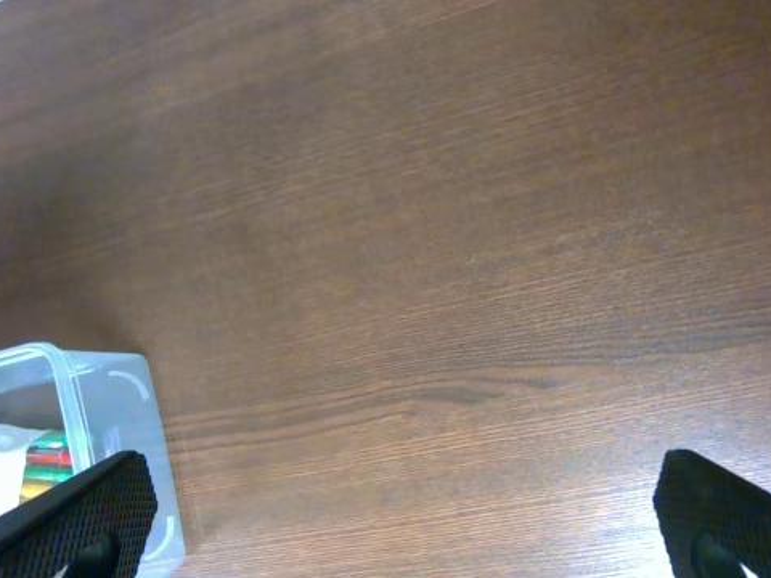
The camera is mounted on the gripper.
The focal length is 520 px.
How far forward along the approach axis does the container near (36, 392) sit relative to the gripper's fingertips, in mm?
roughly 268 mm

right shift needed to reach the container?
nope

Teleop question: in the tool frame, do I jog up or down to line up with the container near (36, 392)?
down

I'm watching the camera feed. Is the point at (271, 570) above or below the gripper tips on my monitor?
below

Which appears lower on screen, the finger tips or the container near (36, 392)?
the finger tips

